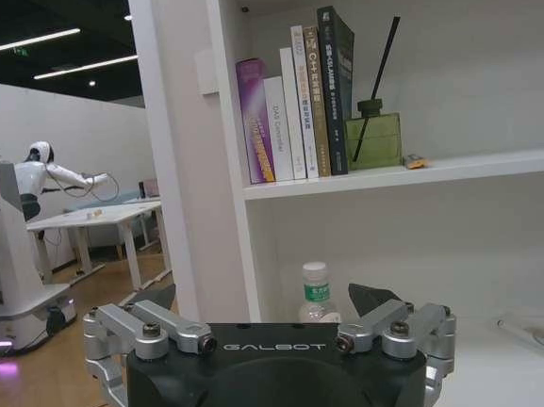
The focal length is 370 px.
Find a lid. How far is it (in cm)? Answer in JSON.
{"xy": [314, 270], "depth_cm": 60.2}
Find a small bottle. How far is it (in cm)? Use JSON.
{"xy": [316, 309], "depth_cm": 60.9}
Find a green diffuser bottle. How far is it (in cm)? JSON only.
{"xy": [379, 144], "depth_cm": 63.7}
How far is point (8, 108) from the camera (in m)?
4.00
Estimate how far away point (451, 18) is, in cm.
68.7
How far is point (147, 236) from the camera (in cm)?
516.5
